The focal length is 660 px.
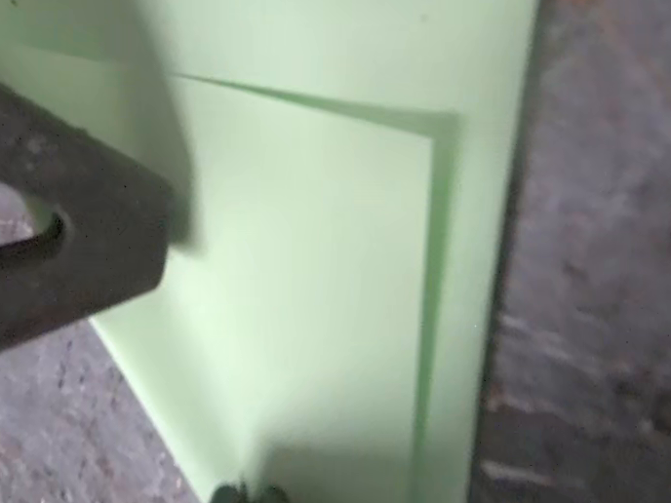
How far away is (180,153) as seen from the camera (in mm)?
94

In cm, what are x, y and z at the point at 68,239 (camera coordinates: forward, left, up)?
(8.2, 3.5, 0.2)

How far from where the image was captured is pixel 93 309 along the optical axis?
87 millimetres

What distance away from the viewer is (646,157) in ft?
0.225

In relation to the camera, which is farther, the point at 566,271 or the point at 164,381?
the point at 164,381

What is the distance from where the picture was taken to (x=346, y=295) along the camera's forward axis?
0.287ft

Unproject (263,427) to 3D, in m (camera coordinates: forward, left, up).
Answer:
(0.099, 0.011, -0.023)

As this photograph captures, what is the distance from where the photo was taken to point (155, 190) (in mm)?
89

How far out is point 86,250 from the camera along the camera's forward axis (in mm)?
84

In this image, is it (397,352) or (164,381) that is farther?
(164,381)

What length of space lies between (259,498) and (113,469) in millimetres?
32

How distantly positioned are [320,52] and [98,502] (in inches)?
3.44

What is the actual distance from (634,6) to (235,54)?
0.156 feet

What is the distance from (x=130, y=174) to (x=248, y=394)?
3.5 cm

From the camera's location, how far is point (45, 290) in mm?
82

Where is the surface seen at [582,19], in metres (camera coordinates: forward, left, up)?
(0.067, -0.025, 0.022)

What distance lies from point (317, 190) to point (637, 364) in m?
0.039

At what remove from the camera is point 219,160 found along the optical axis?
0.091 metres

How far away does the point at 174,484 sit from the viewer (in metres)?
0.112

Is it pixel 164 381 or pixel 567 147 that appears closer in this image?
pixel 567 147
